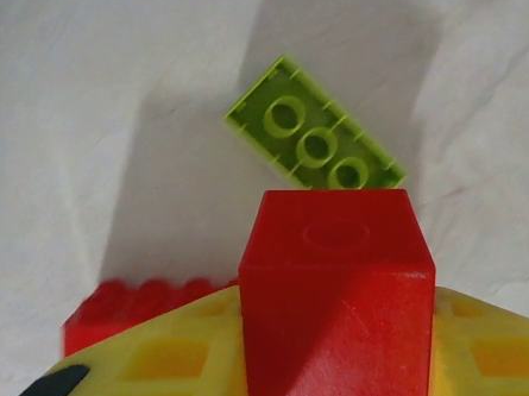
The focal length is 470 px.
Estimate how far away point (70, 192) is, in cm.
17.8
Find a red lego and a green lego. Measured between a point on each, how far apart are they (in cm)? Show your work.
Red lego: at (337, 274), depth ≈ 7.3 cm
Green lego: at (287, 114), depth ≈ 16.8 cm
Difference in the image plane ≈ 3.5 cm
Depth difference = 16.8 − 7.3 = 9.5 cm
Total distance = √(difference in the image plane² + depth difference²) = √(3.5² + 9.5²) = 10.1 cm
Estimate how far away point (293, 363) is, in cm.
7.7
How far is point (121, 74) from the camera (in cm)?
17.8
